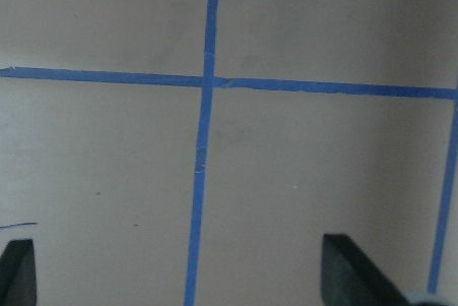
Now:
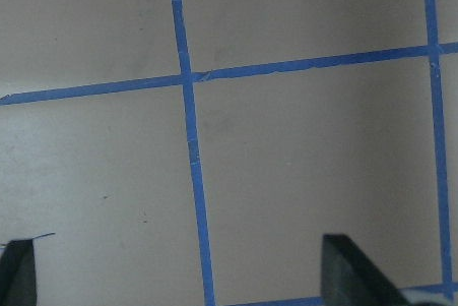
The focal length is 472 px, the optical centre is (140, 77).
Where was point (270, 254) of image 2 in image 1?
[259, 277]
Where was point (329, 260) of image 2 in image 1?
on the gripper
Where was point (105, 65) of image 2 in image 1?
[123, 53]
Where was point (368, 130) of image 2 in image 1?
[381, 166]
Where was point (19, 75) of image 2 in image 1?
[28, 48]
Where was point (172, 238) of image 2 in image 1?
[161, 246]
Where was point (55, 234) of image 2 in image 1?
[36, 224]
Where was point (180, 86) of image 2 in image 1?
[199, 89]
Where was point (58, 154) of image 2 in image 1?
[55, 139]
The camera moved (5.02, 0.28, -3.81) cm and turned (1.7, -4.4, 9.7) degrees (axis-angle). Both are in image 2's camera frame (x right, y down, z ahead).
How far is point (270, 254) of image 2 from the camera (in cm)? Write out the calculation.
Match in image 1: (259, 277)
Lens distortion: small
Corrected for the turn = (259, 277) rotated by (-1.7, 4.4, -9.7) degrees = (335, 272)
Disparity in x = 335 - 270 = 65 px
Pixels from centre = 335 - 140 = 195 px
Depth = (focal length · move right - pixels from centre · move ahead) / disparity = (472 · 5.02 - 195 · (-3.81)) / 65 = (2369.44 - (-742.95)) / 65 = 3112.39 / 65 = 47.9 cm
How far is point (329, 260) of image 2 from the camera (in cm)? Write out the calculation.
Match in image 1: it moves with the camera, so can't triangulate
Depth ≈ 13.9 cm
